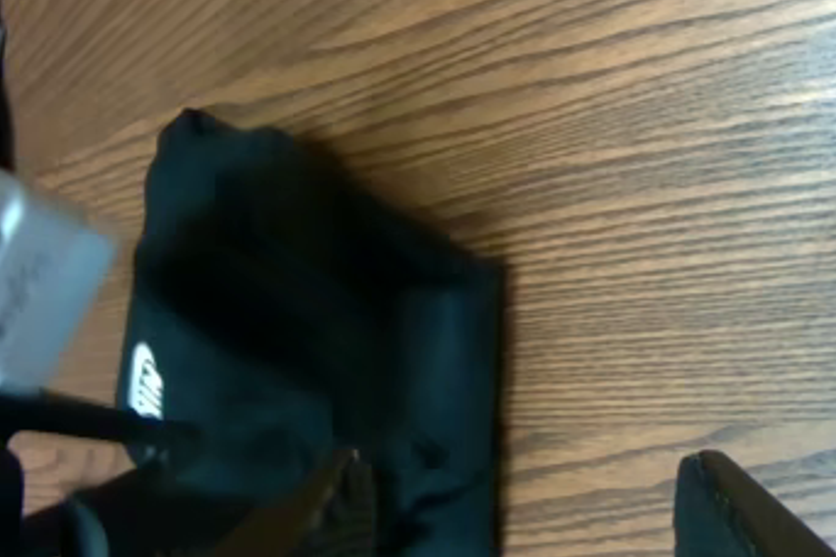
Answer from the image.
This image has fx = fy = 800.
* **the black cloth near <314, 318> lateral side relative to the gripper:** Left
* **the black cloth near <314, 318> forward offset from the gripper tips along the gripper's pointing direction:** 6.7 inches
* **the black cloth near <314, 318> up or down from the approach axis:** Down
